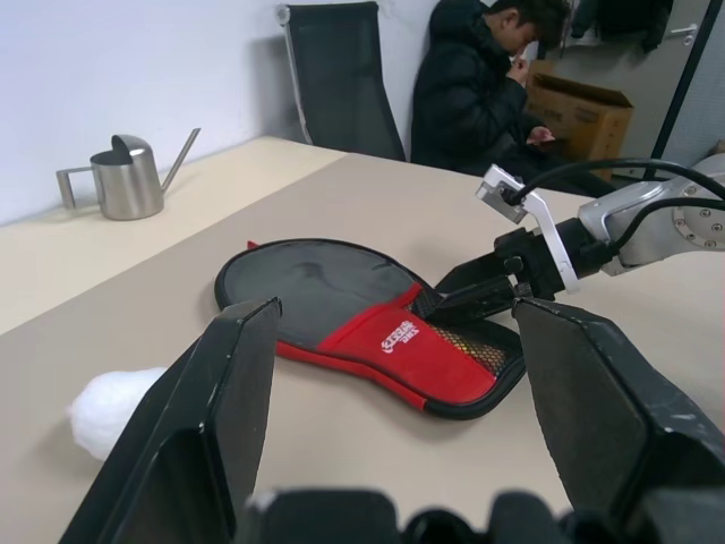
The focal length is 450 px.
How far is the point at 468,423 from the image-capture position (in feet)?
0.986

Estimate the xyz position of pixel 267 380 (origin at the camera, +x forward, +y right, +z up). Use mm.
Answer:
(90, -20, -22)

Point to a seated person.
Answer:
(488, 78)

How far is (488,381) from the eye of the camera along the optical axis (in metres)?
0.319

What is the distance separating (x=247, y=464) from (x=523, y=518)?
44 mm

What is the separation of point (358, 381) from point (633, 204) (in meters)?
0.235

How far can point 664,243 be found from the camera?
1.002 ft

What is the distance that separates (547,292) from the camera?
33.2 cm

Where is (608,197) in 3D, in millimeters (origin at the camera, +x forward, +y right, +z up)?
(333, 184, 56)

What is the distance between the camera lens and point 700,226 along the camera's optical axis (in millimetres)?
286

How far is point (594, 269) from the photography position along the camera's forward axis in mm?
329

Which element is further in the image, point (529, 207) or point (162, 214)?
point (162, 214)

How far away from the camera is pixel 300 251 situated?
0.486 m

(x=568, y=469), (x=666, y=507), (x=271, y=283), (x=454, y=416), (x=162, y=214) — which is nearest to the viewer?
(x=666, y=507)

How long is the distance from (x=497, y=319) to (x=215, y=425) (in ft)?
1.183

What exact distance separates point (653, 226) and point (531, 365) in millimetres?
269

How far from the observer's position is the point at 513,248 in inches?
13.43

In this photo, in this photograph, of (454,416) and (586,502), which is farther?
(454,416)
